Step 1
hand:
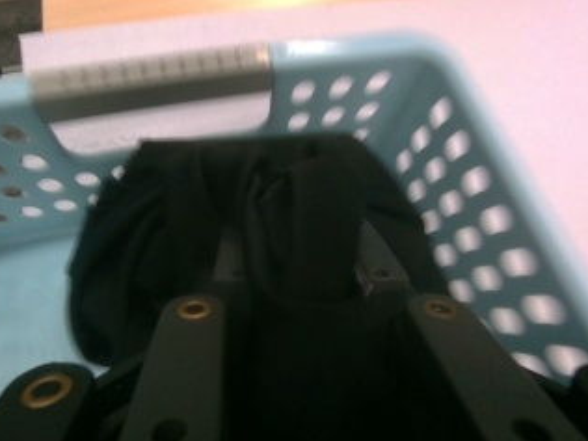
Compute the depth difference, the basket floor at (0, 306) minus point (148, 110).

1.0 inches

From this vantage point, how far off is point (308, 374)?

2.9 inches

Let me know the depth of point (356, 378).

2.9 inches

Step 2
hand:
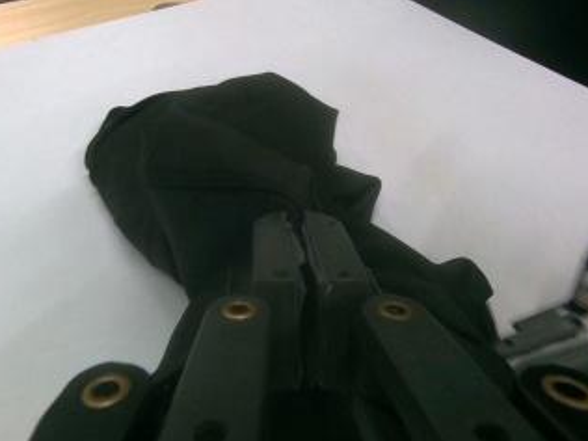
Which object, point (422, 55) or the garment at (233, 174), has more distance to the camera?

Point (422, 55)

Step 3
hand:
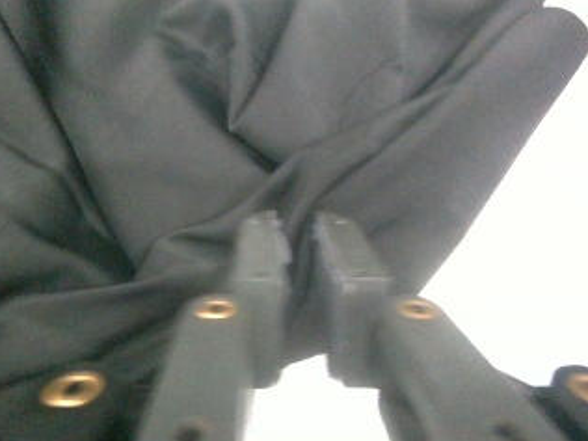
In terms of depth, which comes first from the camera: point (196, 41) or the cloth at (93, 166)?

The cloth at (93, 166)

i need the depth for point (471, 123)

5.2 inches

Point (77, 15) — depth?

4.6 inches

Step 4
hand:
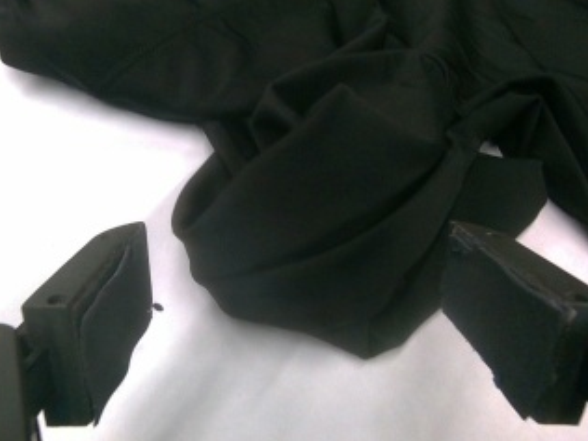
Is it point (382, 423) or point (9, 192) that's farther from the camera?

Point (9, 192)

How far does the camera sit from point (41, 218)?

5.9 inches

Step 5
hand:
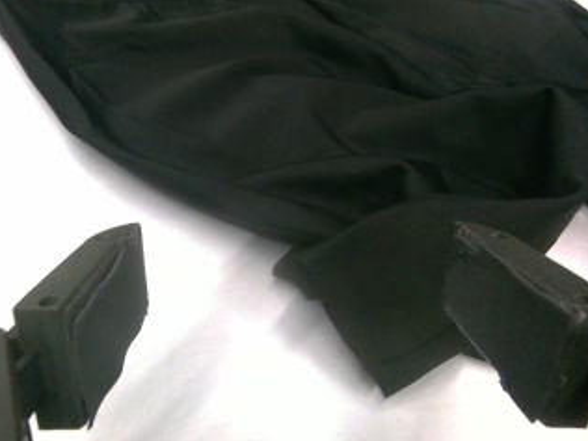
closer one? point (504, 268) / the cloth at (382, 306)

Point (504, 268)

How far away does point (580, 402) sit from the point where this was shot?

2.8 inches

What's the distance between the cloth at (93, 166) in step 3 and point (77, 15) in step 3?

2.0 inches

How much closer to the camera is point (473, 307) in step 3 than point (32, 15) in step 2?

9.0 inches

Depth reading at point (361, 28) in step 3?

5.6 inches

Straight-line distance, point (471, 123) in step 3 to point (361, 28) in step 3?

1.9 inches

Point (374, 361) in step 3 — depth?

2.9 inches

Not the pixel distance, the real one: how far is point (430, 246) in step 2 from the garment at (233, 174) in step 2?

6.4 inches

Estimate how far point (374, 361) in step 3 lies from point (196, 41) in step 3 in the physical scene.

4.5 inches

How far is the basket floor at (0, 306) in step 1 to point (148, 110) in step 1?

4.4 inches

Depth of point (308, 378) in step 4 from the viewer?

5.4 inches

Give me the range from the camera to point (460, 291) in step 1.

6.3 inches

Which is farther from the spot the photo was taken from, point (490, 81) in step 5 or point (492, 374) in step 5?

Point (490, 81) in step 5

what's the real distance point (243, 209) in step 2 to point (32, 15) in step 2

13.7 inches

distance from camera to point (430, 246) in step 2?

10.0 inches

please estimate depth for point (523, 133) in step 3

5.6 inches

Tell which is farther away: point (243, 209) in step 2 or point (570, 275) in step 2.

Point (570, 275) in step 2

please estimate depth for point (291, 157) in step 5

7.0 inches

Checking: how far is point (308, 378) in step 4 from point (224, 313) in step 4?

1.4 inches

